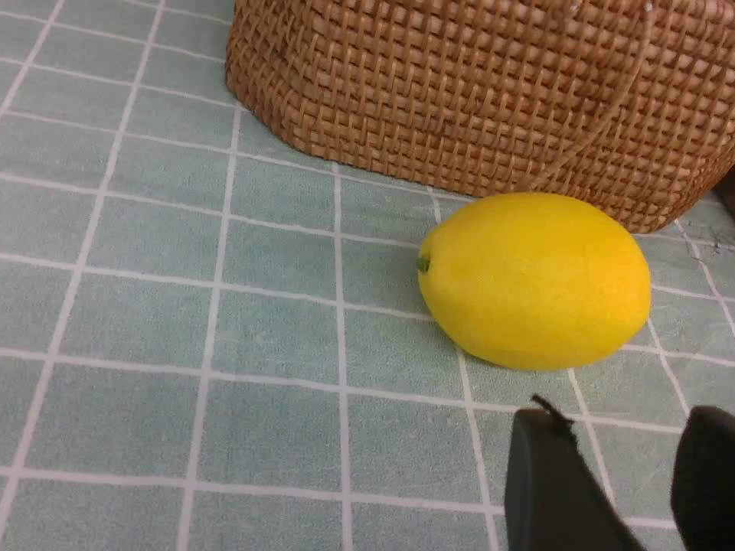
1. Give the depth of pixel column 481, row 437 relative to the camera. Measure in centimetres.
about 25cm
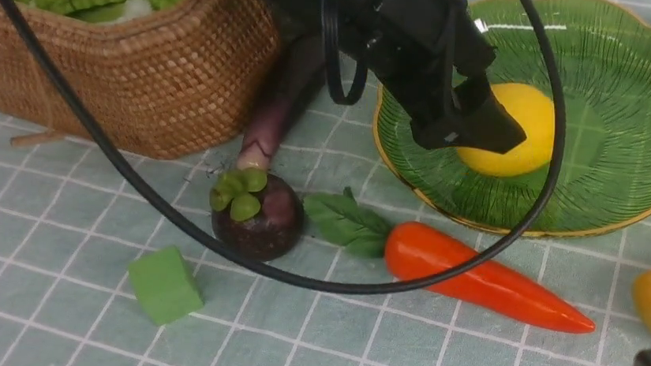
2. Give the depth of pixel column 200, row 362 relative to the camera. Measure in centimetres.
about 48cm
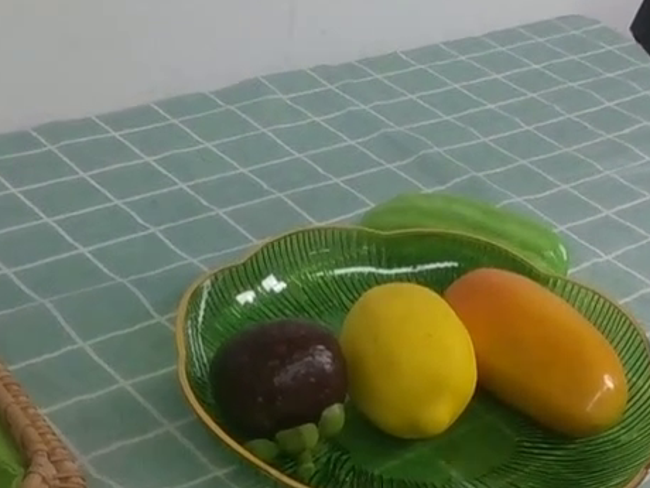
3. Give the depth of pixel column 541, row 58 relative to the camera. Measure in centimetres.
about 110cm
